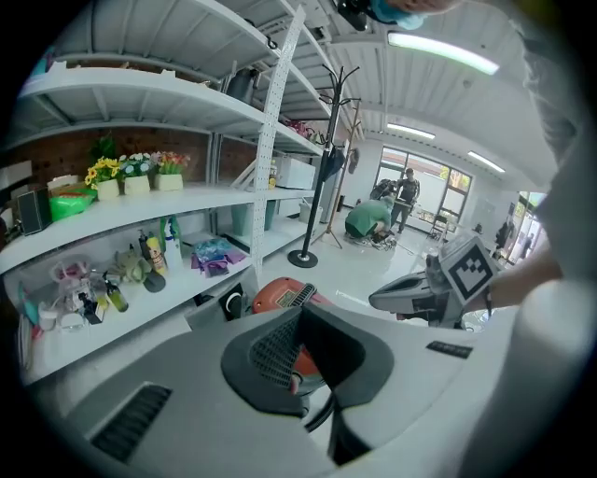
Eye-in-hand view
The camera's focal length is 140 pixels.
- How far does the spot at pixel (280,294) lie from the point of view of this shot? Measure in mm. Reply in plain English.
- The depth of the spot at pixel (280,294) is 360 mm.
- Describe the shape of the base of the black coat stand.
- The base of the black coat stand is a flat, round disc.
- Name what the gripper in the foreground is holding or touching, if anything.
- Possibly the orange-red object between its jaws, but contact is unclear
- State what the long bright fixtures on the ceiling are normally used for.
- Lighting the room
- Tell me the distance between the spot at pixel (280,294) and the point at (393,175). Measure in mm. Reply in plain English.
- The distance from the spot at pixel (280,294) to the point at (393,175) is 5500 mm.
